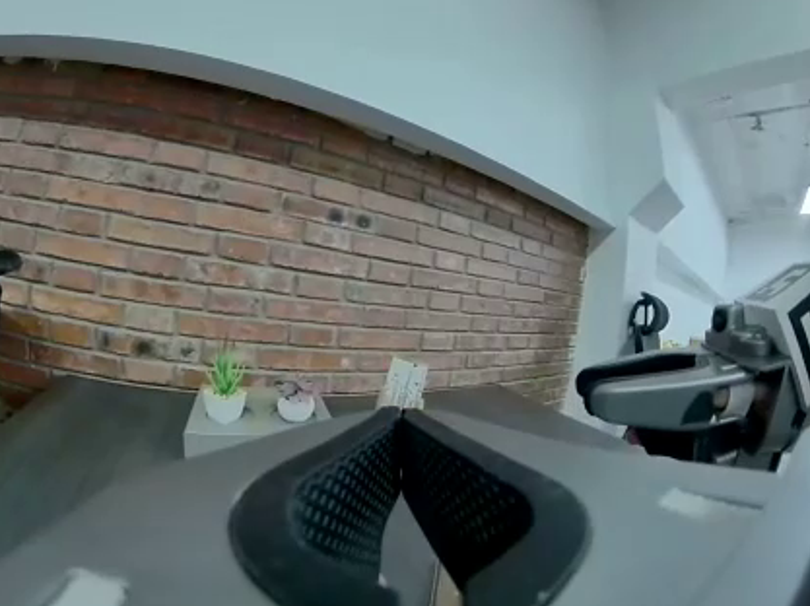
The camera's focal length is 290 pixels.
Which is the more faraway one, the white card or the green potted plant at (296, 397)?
The white card.
